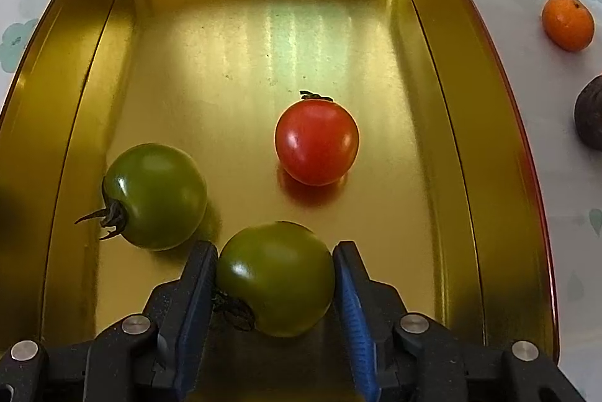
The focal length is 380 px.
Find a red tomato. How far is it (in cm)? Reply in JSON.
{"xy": [316, 139], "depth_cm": 13.1}
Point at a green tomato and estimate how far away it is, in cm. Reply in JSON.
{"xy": [278, 268], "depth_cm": 10.2}
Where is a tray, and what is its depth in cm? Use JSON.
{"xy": [192, 18], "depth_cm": 19.3}
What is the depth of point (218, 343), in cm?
12.3
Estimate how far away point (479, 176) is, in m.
0.135
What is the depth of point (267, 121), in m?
0.164
